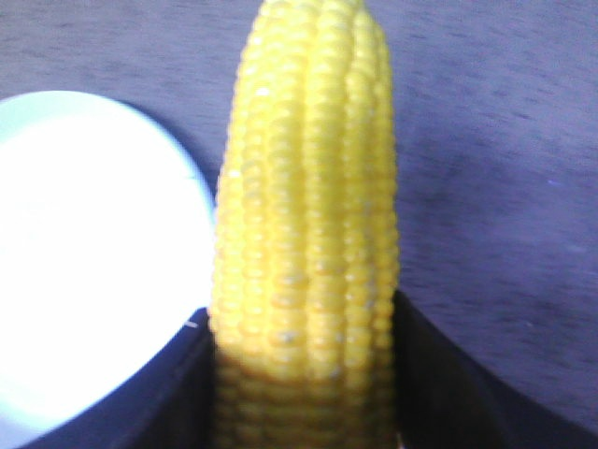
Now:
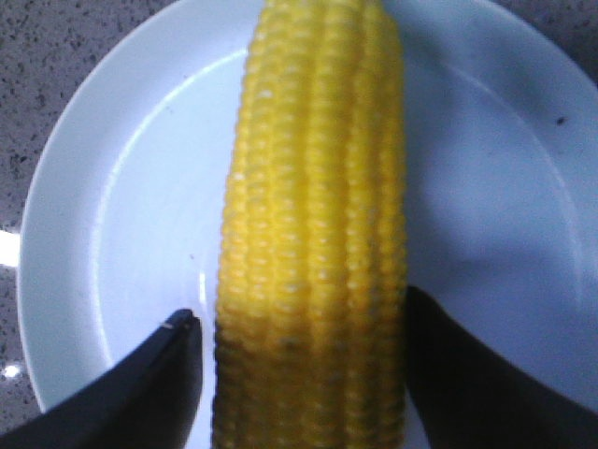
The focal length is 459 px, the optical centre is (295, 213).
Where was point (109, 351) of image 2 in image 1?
out of view
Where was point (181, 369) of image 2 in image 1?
on the gripper
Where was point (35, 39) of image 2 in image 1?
out of view
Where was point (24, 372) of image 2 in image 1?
out of view
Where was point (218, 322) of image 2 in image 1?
moved
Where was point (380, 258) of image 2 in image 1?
moved
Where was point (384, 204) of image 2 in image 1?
moved
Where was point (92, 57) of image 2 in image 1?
out of view
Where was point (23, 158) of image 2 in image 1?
out of view
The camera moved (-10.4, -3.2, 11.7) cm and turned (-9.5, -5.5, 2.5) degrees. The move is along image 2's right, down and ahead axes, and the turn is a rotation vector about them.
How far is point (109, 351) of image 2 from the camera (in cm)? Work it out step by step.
Match in image 1: out of view, so can't triangulate
Depth by eye ≈ 16.1 cm
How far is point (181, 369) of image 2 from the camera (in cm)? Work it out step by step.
Match in image 1: it moves with the camera, so can't triangulate
Depth by eye ≈ 10.0 cm
